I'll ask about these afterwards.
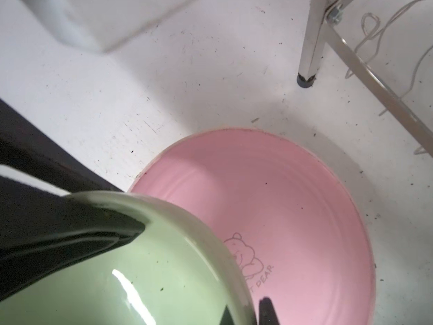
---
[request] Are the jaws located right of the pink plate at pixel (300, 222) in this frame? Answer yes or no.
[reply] No
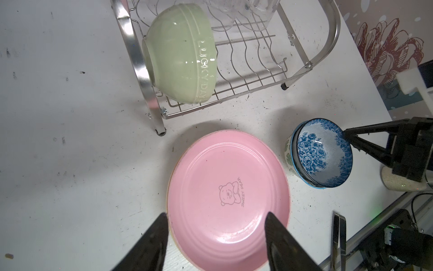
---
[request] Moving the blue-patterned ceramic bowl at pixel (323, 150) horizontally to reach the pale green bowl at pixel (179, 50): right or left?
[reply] Left
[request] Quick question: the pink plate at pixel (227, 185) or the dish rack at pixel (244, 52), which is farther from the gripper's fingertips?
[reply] The dish rack
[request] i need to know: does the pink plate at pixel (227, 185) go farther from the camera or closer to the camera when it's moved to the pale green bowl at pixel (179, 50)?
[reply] Closer
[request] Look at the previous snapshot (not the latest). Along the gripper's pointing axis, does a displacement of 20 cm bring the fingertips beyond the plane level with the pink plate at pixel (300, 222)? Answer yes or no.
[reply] Yes
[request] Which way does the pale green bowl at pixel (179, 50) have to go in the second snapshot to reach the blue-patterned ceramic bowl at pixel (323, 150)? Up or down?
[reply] Down
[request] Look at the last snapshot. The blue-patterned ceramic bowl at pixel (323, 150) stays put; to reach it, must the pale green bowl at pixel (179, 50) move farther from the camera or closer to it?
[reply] Farther
